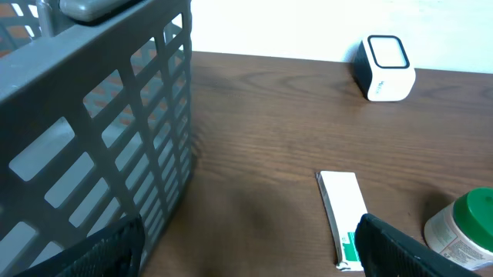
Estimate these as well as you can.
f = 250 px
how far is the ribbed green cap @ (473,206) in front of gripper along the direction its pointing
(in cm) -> 13 centimeters
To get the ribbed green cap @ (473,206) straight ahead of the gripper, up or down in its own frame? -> Down
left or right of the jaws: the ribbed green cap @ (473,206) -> Right
